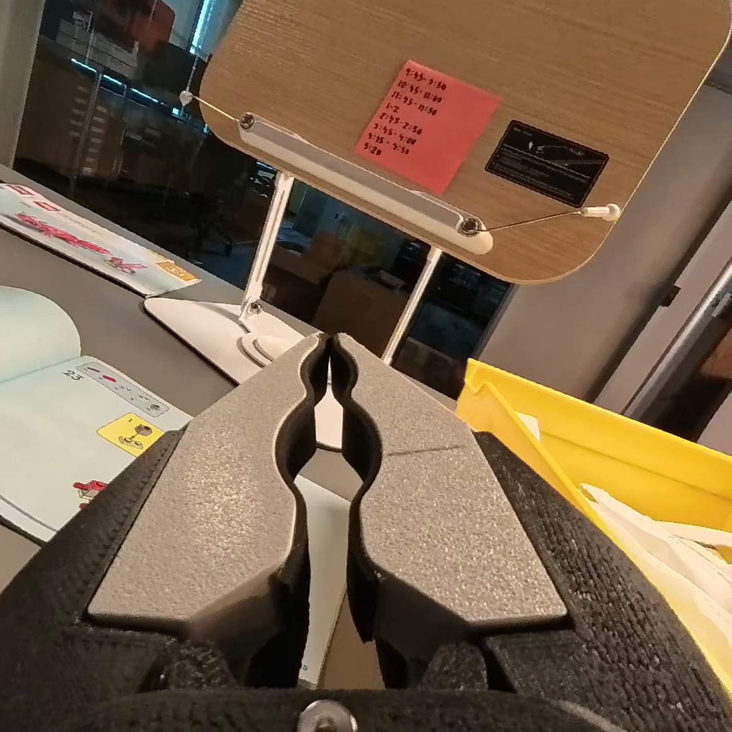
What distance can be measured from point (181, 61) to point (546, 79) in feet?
15.159

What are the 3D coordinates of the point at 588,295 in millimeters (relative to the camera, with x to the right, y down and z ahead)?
(1614, -514, 3882)

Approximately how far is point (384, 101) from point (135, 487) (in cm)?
37.5

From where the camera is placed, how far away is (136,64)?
11.243ft

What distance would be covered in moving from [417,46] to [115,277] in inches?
11.96

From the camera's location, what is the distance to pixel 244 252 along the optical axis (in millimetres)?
4233

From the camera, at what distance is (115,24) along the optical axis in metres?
3.352

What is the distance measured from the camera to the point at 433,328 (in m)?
4.423

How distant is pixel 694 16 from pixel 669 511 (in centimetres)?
31.7

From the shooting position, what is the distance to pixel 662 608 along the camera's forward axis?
0.221ft

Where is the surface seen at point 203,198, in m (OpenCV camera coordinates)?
(-1.376, -1.389, 4.156)

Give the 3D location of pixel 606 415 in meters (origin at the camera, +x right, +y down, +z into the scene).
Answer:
(0.137, 0.029, 0.303)

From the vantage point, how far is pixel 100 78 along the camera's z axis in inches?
130.58

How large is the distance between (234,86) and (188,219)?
4.162m

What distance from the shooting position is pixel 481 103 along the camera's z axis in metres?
0.370

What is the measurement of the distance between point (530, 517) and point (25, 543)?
0.176m

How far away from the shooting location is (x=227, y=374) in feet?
1.187

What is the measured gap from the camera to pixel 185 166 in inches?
164.02
